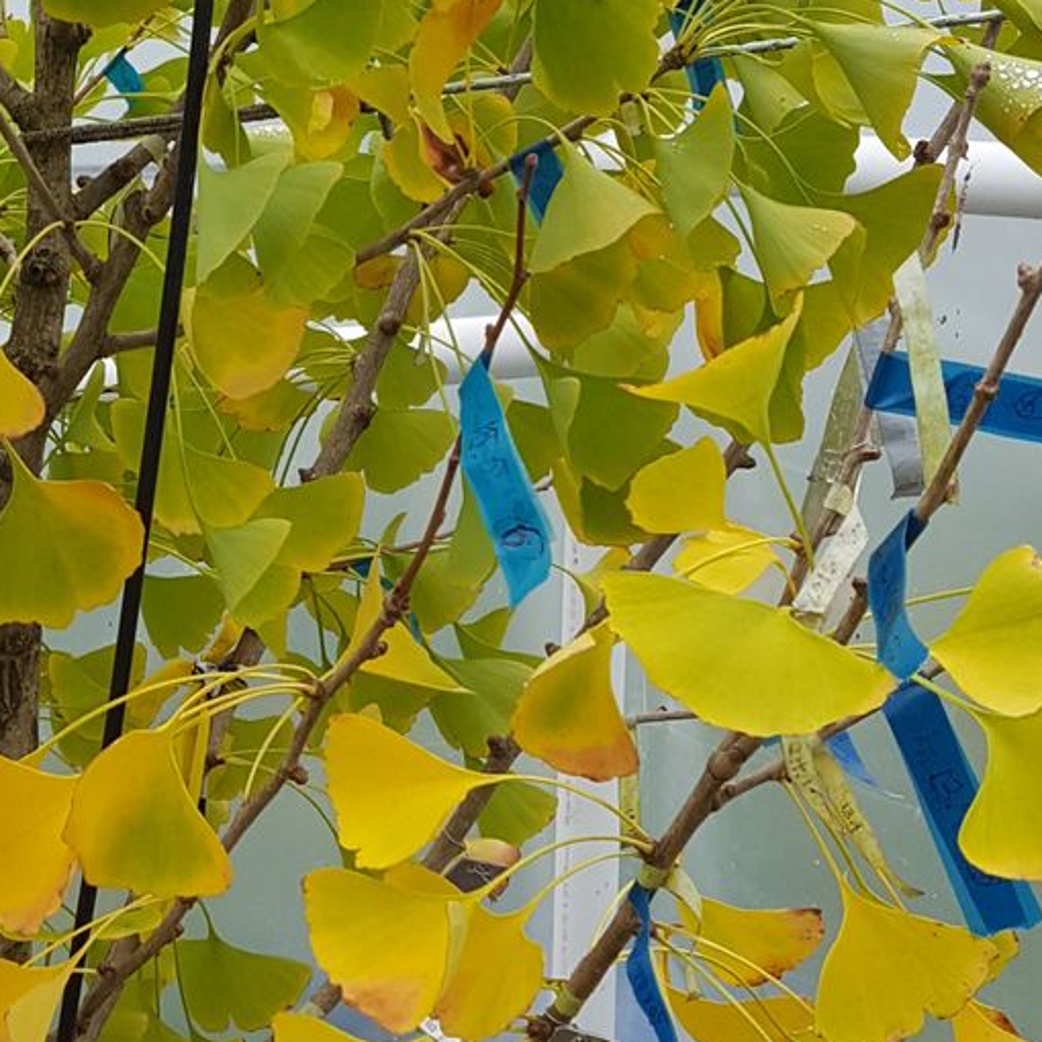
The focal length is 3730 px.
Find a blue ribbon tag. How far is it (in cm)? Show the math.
Pixel: (949, 812)
Endpoints: (902, 687), (1000, 928)
Size in pixels = √((1000 − 902)² + (928 − 687)²) = 260 px
Physical size ≈ 7.7 cm
Depth = focal length × physical size ÷ size in pixels = 3730 × 7.7 ÷ 260 = 110.5 cm
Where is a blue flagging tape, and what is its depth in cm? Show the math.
Pixel: (499, 485)
Endpoints: (468, 364), (528, 597)
Size in pixels = √((528 − 468)² + (597 − 364)²) = 241 px
Physical size ≈ 7.9 cm
Depth = focal length × physical size ÷ size in pixels = 3730 × 7.9 ÷ 241 = 122.3 cm
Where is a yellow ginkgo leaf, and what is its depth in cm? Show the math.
Pixel: (742, 660)
Endpoints: (605, 601), (871, 712)
Size in pixels = √((871 − 605)² + (712 − 601)²) = 288 px
Physical size ≈ 7.6 cm
Depth = focal length × physical size ÷ size in pixels = 3730 × 7.6 ÷ 288 = 98.4 cm
